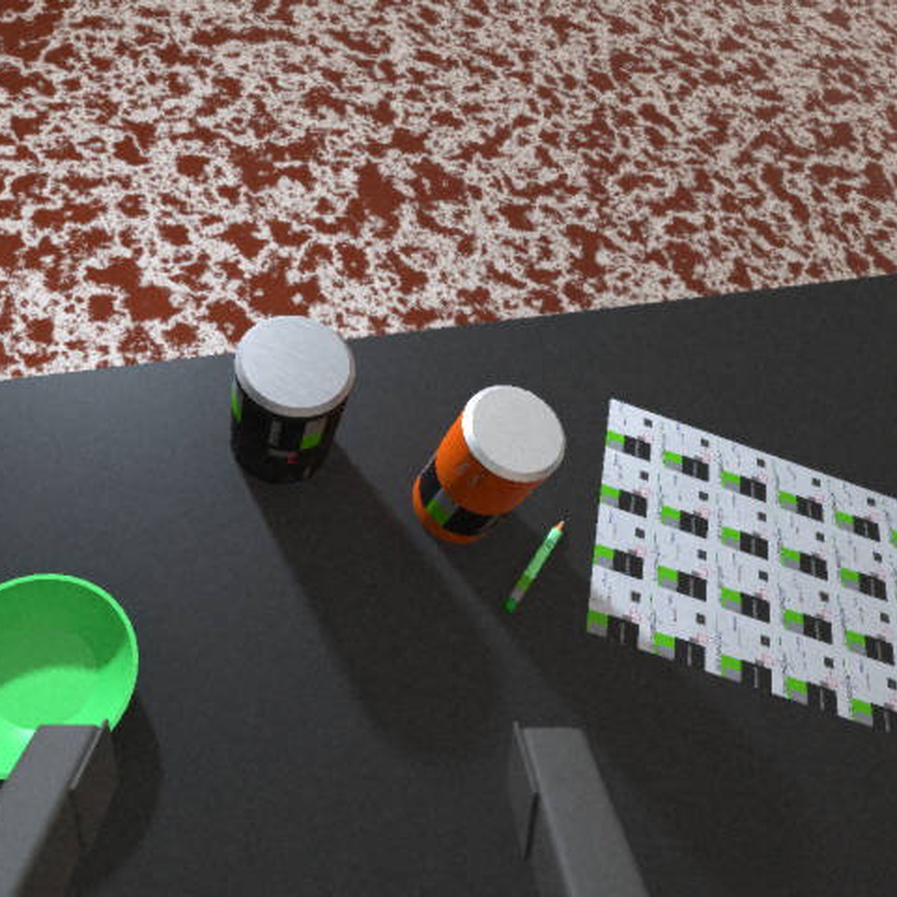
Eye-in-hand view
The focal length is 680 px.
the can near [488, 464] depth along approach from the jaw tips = 0.256m.
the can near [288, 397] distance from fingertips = 0.276m.
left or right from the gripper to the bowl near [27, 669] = Left.
